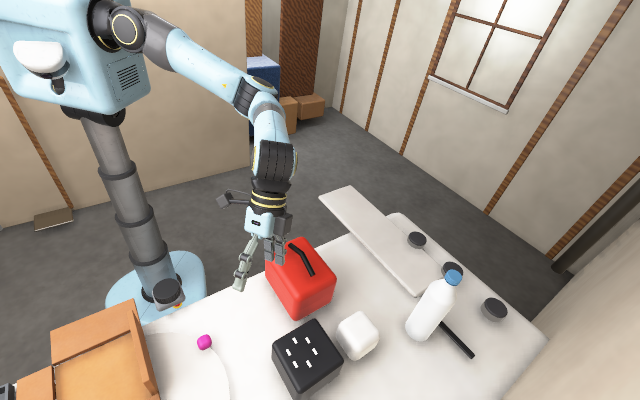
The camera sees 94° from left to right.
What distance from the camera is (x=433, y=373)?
31.02 inches

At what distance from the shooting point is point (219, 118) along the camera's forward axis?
2.50 meters

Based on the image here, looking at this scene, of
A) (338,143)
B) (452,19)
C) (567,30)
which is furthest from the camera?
(338,143)

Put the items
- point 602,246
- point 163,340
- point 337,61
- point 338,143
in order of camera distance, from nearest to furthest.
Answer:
point 163,340, point 602,246, point 338,143, point 337,61

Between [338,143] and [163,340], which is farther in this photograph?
[338,143]

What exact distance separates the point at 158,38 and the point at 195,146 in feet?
6.34

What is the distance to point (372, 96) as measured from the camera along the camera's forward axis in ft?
11.91

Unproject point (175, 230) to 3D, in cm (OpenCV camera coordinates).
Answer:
(-108.8, 23.0, 225.8)

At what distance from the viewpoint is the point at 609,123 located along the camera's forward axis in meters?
1.98

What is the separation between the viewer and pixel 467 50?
2578 millimetres

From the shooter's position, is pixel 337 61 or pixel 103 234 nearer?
pixel 103 234

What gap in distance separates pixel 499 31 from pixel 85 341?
3.04 meters

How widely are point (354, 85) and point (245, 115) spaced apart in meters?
3.38

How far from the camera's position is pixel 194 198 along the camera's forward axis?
2546 mm

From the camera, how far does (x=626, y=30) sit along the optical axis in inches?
70.85

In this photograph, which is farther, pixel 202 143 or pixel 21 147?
pixel 202 143

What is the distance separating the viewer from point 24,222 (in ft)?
6.99

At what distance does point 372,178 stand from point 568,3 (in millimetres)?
1899

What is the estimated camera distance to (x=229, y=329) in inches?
31.83

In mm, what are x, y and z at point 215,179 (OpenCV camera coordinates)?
(-965, -189, 2771)

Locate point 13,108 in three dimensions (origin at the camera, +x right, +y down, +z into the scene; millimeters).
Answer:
(-1725, -515, 1689)

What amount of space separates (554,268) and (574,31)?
1.70m

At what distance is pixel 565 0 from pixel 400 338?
2465mm
